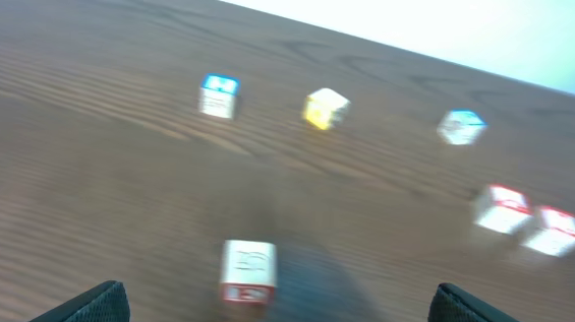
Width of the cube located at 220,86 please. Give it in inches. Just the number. 1.3
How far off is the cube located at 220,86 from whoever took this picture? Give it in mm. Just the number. 323
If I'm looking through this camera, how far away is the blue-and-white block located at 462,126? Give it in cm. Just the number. 37.7
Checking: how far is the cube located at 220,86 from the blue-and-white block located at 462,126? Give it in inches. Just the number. 10.8
